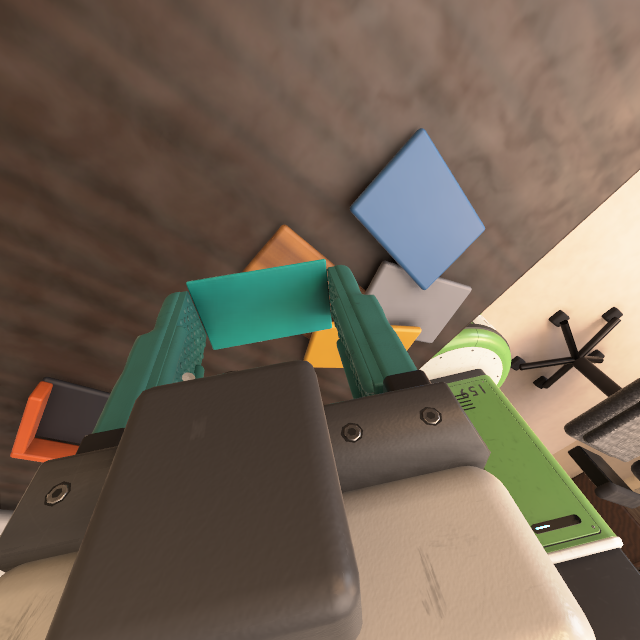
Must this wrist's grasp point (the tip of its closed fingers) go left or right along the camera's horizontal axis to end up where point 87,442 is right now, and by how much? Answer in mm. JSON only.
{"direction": "left", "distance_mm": 33}

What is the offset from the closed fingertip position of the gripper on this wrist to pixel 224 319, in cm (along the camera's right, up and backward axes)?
(-2.0, -0.8, -0.1)

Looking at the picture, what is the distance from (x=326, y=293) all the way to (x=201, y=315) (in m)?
0.062

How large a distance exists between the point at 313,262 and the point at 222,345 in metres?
0.066

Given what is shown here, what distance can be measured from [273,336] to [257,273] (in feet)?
0.126

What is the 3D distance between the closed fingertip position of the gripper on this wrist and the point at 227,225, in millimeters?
169

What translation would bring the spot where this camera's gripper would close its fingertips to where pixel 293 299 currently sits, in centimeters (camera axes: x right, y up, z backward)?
(1.4, 0.2, -0.1)

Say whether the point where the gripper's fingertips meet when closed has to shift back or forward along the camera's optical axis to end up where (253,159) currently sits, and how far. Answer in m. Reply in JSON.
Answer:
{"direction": "forward", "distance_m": 0.108}

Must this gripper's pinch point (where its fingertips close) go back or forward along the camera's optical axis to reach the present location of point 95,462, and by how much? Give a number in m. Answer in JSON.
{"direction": "back", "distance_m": 0.087}

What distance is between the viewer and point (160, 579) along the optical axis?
1.28 inches

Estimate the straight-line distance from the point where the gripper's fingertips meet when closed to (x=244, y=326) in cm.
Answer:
1.7

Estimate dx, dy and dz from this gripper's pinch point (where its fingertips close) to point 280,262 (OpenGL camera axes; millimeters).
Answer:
(-12, 49, -158)

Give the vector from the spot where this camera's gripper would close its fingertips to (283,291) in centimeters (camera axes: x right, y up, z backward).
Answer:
(1.0, 0.5, 0.3)

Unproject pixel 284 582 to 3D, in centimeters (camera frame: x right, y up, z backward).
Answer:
(-0.4, -2.6, -3.1)

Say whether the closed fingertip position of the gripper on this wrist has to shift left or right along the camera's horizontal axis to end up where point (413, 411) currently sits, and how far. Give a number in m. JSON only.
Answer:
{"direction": "right", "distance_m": 0.048}

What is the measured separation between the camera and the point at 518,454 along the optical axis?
68.9 centimetres

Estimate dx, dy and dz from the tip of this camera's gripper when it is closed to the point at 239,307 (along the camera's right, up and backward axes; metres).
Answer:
(-0.012, -0.003, 0.002)

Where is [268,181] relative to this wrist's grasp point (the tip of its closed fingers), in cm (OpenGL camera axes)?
(-1.8, 11.3, -12.0)

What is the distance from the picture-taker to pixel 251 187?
0.908 feet

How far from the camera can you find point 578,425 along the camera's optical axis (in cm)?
129.5
